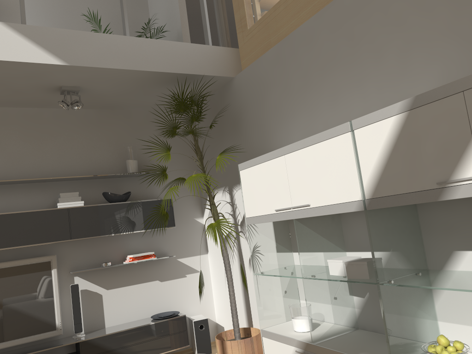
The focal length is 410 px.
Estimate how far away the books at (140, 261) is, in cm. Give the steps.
Edge pixels: (122, 263), (157, 258)
Actual size ≈ 35.7 cm
Size in the image = sqrt((157 - 122)^2 + (263 - 258)^2) = 35 px
Depth = focal length * actual size / size in the image = 410 * 35.7 / 35 = 418.2 cm
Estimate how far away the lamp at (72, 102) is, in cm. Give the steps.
Edge pixels: (58, 102), (82, 102)
Actual size ≈ 21.9 cm
Size in the image = 82 - 58 = 24 px
Depth = focal length * actual size / size in the image = 410 * 21.9 / 24 = 374.1 cm
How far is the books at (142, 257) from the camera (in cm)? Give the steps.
Edge pixels: (126, 260), (155, 255)
Actual size ≈ 30.6 cm
Size in the image = sqrt((155 - 126)^2 + (260 - 255)^2) = 29 px
Depth = focal length * actual size / size in the image = 410 * 30.6 / 29 = 432.6 cm
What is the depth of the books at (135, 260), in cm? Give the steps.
Edge pixels: (124, 262), (156, 257)
Actual size ≈ 33.0 cm
Size in the image = sqrt((156 - 124)^2 + (262 - 257)^2) = 32 px
Depth = focal length * actual size / size in the image = 410 * 33.0 / 32 = 422.8 cm
